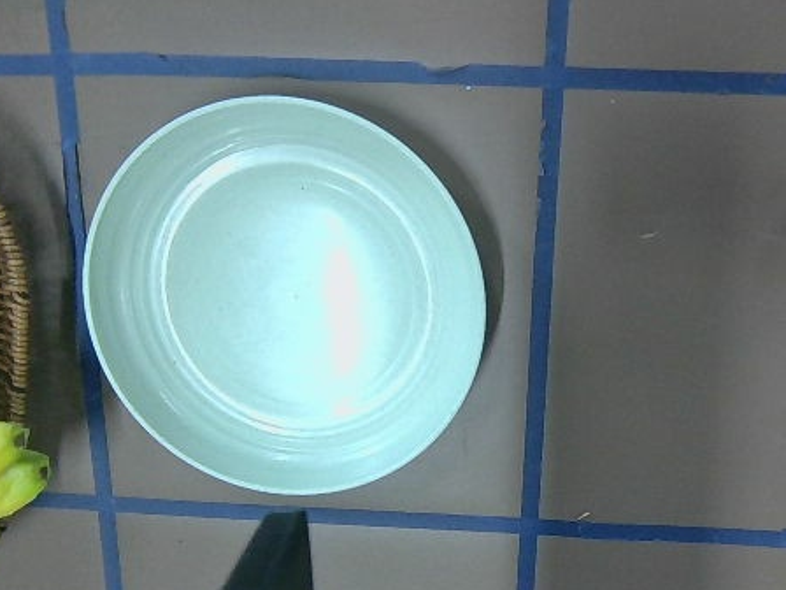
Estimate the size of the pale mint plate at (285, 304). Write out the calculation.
True size ≈ 19.3 cm
Opposite edges: (85, 295), (483, 295)
Apparent size = 483 − 85 = 398 px
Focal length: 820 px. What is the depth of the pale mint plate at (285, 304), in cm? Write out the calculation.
Depth = focal length × true size / apparent size = 820 × 19.3 / 398 = 39.8 cm
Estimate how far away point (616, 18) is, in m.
0.377
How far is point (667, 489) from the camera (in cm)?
43.9
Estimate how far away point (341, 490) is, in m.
0.449
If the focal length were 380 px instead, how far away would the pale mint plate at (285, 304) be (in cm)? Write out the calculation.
Depth = focal length × true size / apparent size = 380 × 19.3 / 398 = 18.4 cm
